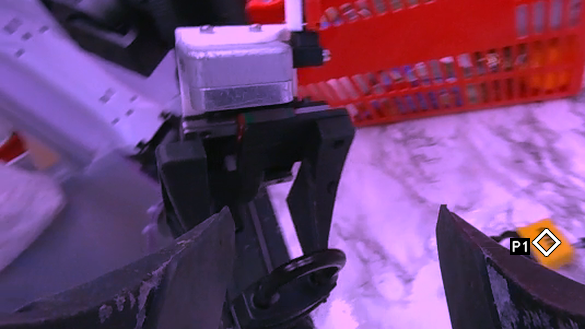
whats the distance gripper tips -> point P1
Looks like 31.1 cm.
